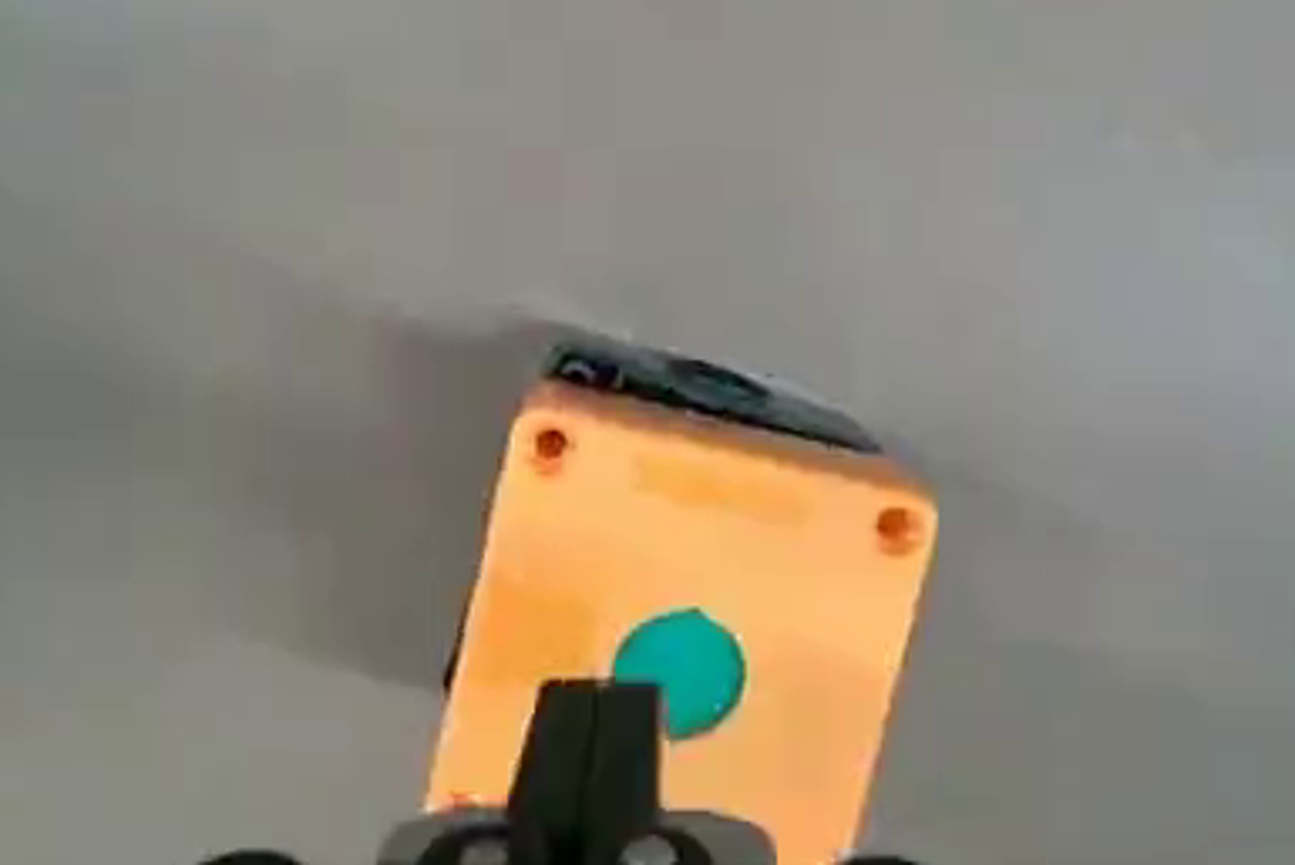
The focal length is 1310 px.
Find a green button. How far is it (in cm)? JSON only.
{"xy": [687, 654], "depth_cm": 21.0}
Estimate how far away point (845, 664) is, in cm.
21.3
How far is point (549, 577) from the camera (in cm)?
20.8
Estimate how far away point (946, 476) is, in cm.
28.8
